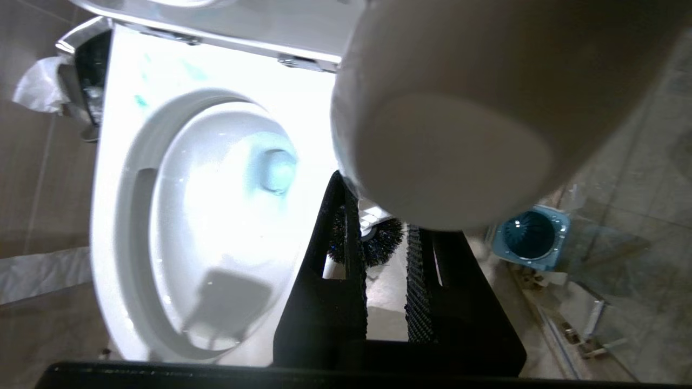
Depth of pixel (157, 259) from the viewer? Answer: The distance between the lens and pixel (157, 259) is 563 millimeters.
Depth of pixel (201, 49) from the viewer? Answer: The distance between the lens and pixel (201, 49) is 445 millimeters.
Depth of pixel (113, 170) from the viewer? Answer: The distance between the lens and pixel (113, 170) is 497 millimeters.
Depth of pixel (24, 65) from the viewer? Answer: The distance between the lens and pixel (24, 65) is 652 millimeters.
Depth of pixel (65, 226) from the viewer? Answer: The distance between the lens and pixel (65, 226) is 822 millimeters.
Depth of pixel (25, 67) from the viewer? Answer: The distance between the lens and pixel (25, 67) is 655 millimeters.
